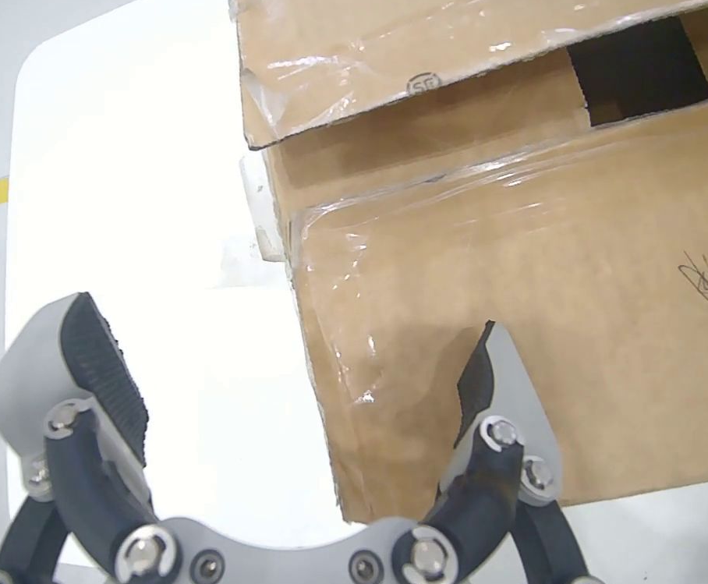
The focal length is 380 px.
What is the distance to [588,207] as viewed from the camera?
135 mm

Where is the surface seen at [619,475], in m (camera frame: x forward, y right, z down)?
(0.126, 0.085, 0.059)

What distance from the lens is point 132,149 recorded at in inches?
13.78

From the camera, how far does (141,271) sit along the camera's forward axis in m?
0.330

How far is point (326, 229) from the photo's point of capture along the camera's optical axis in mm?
143

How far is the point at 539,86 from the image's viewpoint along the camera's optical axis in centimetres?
15.0

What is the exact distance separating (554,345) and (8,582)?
0.153 meters

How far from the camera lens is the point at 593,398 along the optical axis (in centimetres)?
12.9

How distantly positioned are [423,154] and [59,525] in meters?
0.161

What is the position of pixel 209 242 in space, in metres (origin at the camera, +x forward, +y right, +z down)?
(0.325, -0.131, -0.045)

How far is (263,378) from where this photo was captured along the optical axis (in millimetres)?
303

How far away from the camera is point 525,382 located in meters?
0.103

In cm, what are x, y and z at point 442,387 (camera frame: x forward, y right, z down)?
(13.2, 3.0, 3.2)

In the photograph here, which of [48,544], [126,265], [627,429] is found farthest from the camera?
[126,265]

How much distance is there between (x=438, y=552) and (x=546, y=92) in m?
0.157

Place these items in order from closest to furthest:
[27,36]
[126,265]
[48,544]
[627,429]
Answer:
[48,544]
[627,429]
[126,265]
[27,36]

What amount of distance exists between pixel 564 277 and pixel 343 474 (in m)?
0.101

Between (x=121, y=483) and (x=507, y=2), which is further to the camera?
(x=507, y=2)

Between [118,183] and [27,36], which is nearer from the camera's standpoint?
[118,183]

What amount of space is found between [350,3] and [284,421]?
0.270m

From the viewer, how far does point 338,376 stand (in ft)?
0.448

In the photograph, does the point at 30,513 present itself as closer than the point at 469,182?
Yes

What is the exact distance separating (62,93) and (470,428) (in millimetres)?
528
